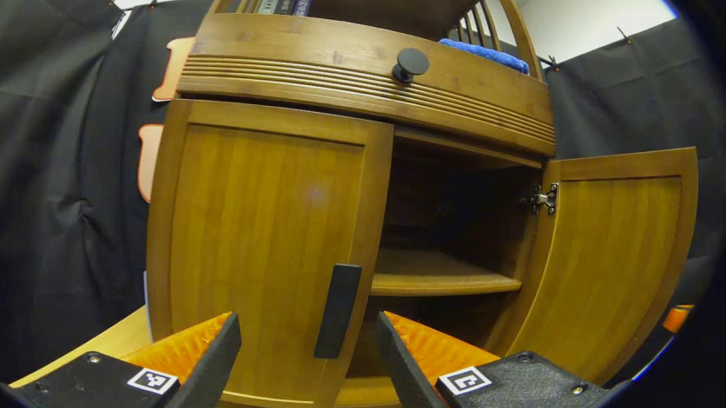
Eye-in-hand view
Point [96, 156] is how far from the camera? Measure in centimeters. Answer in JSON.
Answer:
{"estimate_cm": 60.9}
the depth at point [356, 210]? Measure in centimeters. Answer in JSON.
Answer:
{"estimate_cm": 30.6}
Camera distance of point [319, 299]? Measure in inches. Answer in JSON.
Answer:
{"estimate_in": 12.0}
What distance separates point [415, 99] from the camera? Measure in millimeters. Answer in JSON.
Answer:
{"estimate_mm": 313}
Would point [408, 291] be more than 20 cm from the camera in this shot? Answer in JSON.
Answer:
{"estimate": true}
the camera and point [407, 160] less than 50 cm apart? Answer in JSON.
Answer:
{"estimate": false}
